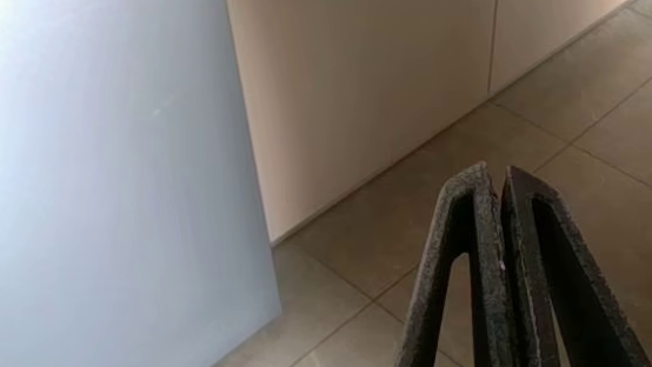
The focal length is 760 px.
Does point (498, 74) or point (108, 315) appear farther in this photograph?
point (498, 74)

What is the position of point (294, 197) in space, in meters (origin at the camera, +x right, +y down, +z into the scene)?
(-0.047, 0.024, 1.294)

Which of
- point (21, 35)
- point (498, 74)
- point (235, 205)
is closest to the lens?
point (21, 35)

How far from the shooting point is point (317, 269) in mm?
1358

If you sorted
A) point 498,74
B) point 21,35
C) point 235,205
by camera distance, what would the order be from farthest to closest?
point 498,74 → point 235,205 → point 21,35

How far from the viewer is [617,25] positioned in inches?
72.20

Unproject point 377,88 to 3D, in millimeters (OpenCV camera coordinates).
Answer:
(91, -160, 1301)

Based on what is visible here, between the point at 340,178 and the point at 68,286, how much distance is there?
0.543 meters

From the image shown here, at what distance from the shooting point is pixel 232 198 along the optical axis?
3.502ft

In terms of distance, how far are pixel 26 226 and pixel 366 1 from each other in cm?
59.0

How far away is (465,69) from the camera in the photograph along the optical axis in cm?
145.5

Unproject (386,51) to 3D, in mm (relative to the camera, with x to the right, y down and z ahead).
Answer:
(104, -218, 1272)

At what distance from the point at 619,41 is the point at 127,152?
1.320 meters

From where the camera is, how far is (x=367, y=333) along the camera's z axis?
1.260m

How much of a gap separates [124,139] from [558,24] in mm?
1072

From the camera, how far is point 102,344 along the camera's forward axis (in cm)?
102.4

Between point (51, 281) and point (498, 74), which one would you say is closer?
point (51, 281)

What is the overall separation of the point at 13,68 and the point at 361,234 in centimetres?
75.7

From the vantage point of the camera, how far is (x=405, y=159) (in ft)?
5.070

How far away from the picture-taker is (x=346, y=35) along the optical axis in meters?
1.190

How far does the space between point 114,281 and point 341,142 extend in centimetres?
47.6

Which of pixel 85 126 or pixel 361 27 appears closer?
pixel 85 126

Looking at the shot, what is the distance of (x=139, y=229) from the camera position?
3.212 ft
